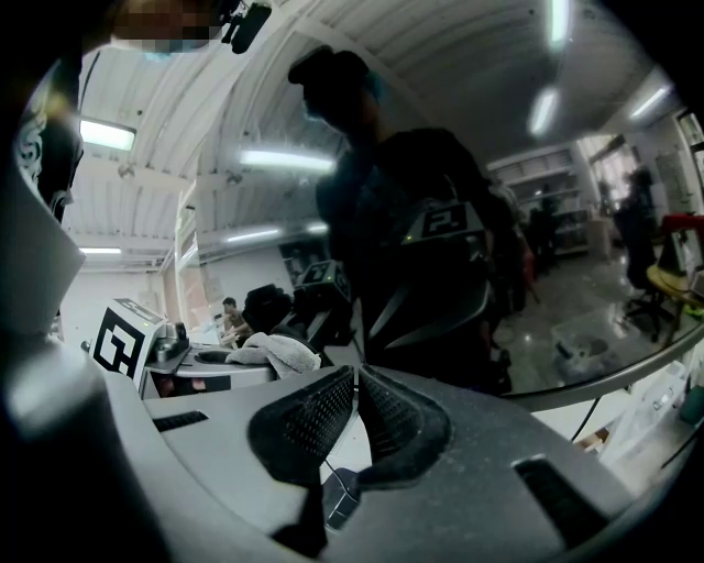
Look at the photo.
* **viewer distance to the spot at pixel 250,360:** 14.9 cm
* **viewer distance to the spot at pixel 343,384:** 8.9 cm
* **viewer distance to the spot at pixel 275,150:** 133.9 cm
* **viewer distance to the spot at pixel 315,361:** 15.3 cm
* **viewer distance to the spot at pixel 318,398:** 6.8 cm
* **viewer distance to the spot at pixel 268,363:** 15.2 cm
